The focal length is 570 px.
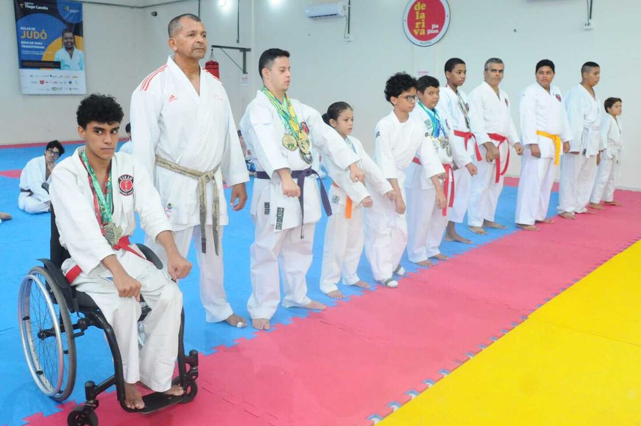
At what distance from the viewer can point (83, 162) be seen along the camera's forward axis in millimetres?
2275

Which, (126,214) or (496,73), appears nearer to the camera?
(126,214)

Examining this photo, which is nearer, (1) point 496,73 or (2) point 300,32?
(1) point 496,73

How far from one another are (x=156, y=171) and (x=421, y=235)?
234 cm

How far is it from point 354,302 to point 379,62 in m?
7.34

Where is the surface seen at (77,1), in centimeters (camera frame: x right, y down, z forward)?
(-562, -489, 1312)

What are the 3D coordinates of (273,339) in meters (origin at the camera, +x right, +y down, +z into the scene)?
(-0.25, 0.67, 3.01)

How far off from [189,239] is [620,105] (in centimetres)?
566

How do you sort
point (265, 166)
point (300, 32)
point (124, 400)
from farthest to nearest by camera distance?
point (300, 32) → point (265, 166) → point (124, 400)

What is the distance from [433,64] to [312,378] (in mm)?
7793

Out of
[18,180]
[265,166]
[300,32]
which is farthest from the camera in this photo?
[300,32]

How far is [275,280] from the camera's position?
10.6 ft

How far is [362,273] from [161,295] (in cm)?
223

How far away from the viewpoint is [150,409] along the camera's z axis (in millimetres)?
2184

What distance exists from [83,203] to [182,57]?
968 millimetres

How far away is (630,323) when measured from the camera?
3291 millimetres

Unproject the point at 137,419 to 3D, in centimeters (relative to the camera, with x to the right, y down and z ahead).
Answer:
(-72, 82, 224)

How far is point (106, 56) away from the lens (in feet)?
45.8

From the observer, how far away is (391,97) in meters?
3.97

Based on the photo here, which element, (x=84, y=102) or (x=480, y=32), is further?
(x=480, y=32)

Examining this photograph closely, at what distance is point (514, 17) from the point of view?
848cm

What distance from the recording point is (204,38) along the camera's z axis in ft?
9.18

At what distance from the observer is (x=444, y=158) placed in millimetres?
4422
